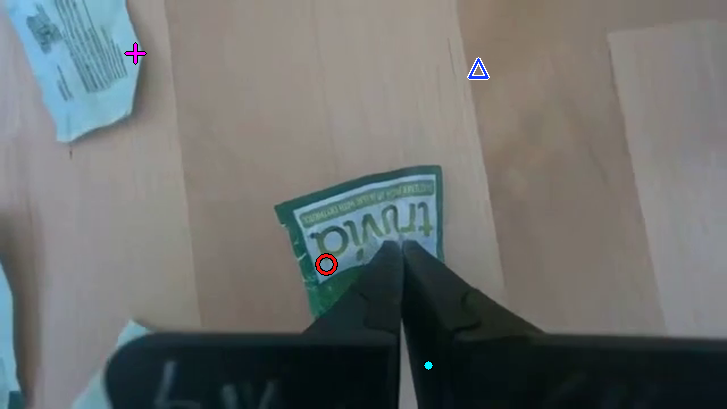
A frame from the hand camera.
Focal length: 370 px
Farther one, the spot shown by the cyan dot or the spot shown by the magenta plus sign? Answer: spot shown by the magenta plus sign
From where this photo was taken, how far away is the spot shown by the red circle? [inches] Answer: 4.2
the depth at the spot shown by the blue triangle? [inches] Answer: 4.6
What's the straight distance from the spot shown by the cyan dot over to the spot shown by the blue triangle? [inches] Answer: 3.5
